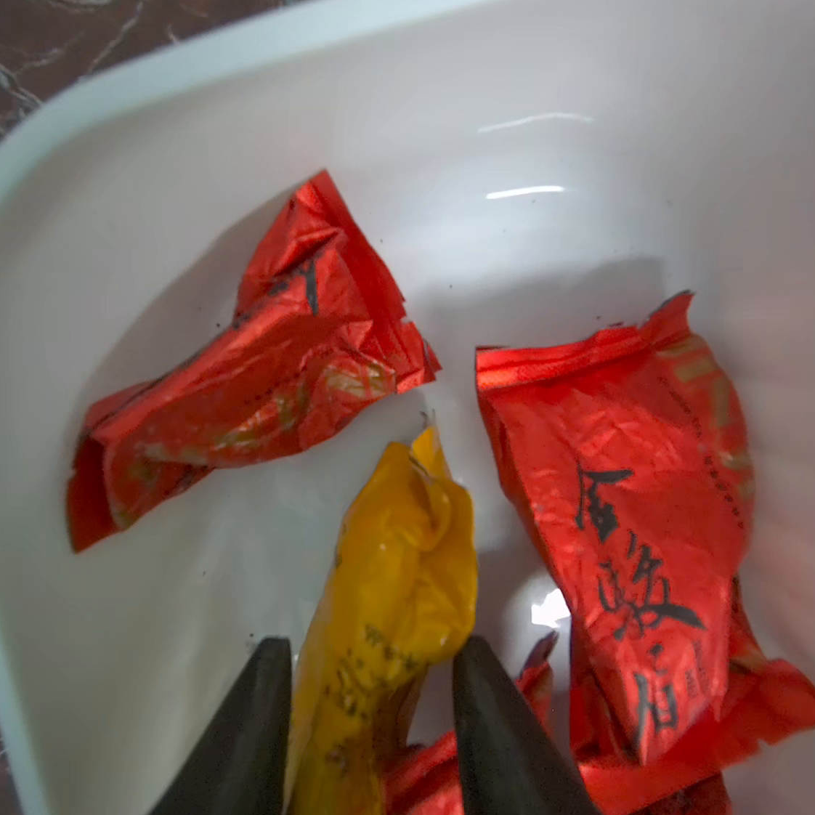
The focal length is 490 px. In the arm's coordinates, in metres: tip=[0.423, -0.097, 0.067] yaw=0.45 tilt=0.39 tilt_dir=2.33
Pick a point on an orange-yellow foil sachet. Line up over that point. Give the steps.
Orange-yellow foil sachet: pixel (393, 620)
Where the gripper would land: (370, 657)
Error right in the image ≈ 0.005 m
Error up in the image ≈ 0.012 m
Image right, in the arm's axes = (cos(yaw), sin(yaw)) = (cos(0.45), sin(0.45)) = (0.900, 0.435)
Image up, in the arm's axes = (-sin(yaw), cos(yaw)) = (-0.435, 0.900)
Move = error right · image right + error up · image up = 0.005 · (0.900, 0.435) + 0.012 · (-0.435, 0.900) = (-0.001, 0.013) m
New position = tip + move = (0.423, -0.097) + (-0.001, 0.013) = (0.422, -0.084) m
Distance to move = √((-0.001)² + 0.013²) = 0.013 m
Lined up before the move (within 0.02 m)? 0.013 < 0.02, so yes
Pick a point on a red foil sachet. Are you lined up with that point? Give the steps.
Red foil sachet: pixel (320, 348)
Where the gripper would land: (370, 657)
Error right in the image ≈ -0.015 m
Error up in the image ≈ 0.056 m
Image right, in the arm's axes = (cos(yaw), sin(yaw)) = (cos(0.45), sin(0.45)) = (0.900, 0.435)
Image up, in the arm's axes = (-sin(yaw), cos(yaw)) = (-0.435, 0.900)
Move = error right · image right + error up · image up = -0.015 · (0.900, 0.435) + 0.056 · (-0.435, 0.900) = (-0.038, 0.044) m
New position = tip + move = (0.423, -0.097) + (-0.038, 0.044) = (0.385, -0.053) m
Distance to move = √((-0.038)² + 0.044²) = 0.058 m
Lined up (within 0.02 m)? 0.058 ≥ 0.02, so no
